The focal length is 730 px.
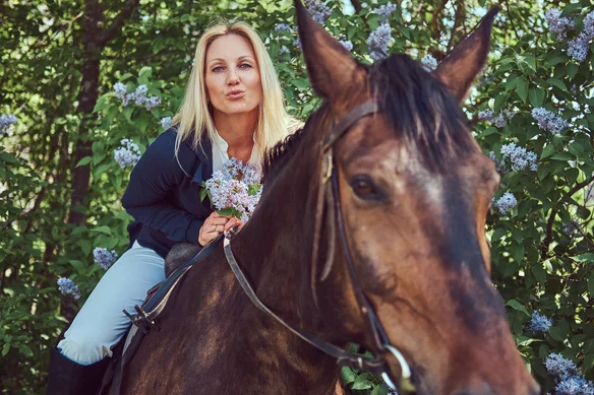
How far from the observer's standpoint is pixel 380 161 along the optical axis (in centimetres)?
156

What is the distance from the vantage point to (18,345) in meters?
4.34

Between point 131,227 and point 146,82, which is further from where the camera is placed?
point 146,82

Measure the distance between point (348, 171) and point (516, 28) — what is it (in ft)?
15.2

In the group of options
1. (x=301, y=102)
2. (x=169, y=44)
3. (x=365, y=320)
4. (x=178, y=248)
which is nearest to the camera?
(x=365, y=320)

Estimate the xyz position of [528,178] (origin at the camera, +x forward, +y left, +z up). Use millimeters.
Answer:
(3719, -1171, 98)

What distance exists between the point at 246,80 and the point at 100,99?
1.76 metres

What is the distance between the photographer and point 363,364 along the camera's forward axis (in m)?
1.62

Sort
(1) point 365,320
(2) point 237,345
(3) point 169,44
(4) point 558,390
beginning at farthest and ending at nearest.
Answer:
(3) point 169,44, (4) point 558,390, (2) point 237,345, (1) point 365,320

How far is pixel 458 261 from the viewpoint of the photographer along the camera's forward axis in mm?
1466

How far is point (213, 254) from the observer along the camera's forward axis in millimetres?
2423

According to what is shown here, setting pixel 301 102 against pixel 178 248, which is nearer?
pixel 178 248

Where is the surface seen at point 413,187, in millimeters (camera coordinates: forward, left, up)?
(1523, -241, 21)

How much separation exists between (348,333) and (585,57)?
2.57 m

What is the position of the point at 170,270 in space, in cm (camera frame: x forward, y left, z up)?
(276, 48, -28)

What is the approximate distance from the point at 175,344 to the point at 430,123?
1.19 metres

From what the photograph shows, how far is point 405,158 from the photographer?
1544 millimetres

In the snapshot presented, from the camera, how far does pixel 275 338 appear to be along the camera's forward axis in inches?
78.1

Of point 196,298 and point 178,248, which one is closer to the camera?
point 196,298

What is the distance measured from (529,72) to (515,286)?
126 centimetres

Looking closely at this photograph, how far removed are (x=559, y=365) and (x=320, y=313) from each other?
2.22m

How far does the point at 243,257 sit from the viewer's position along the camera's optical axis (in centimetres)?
218

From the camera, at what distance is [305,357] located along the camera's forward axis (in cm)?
194
